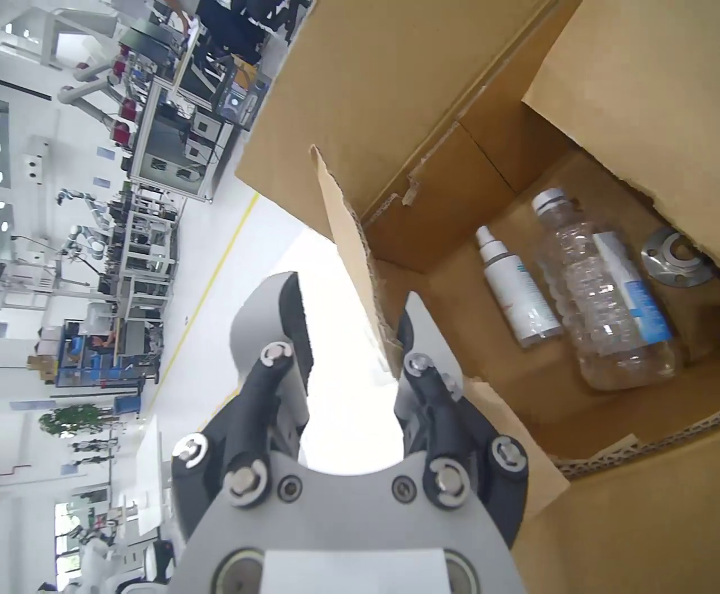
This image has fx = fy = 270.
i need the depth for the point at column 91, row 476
4.292 m
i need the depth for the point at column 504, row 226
0.307 m
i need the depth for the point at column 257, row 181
0.253 m
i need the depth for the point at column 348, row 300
0.499 m
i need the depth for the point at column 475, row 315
0.324 m
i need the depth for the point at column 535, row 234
0.283 m
